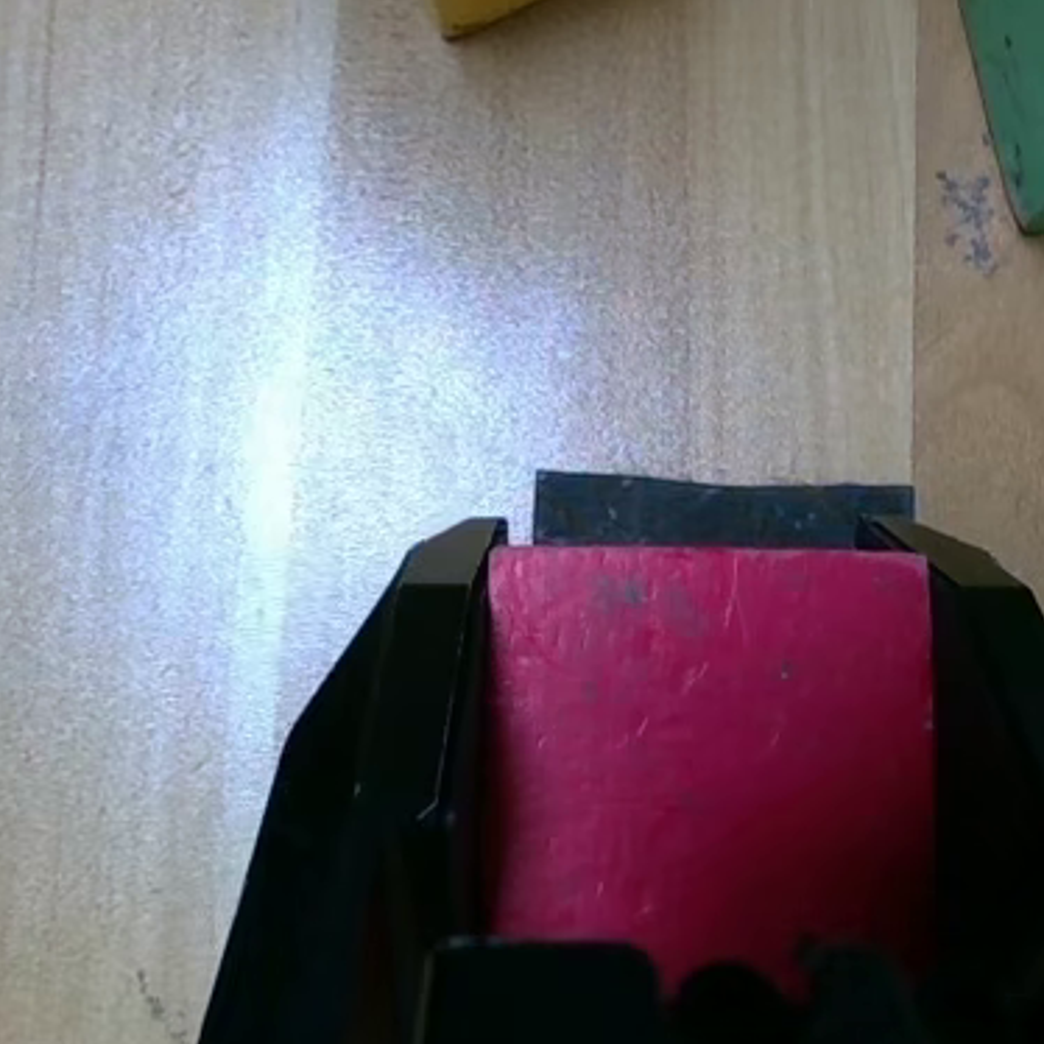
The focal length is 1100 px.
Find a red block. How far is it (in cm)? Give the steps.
Pixel: (704, 741)
Edge pixels: (491, 764), (932, 770)
Apparent span = √((932 − 491)² + (770 − 764)²) = 441 px
Real span ≈ 4.1 cm
Distance from the camera = focal length × real span ÷ apparent span = 1100 × 4.1 ÷ 441 = 10.2 cm
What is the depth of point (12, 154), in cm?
15.7
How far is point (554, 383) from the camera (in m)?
0.15
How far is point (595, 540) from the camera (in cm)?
14.8
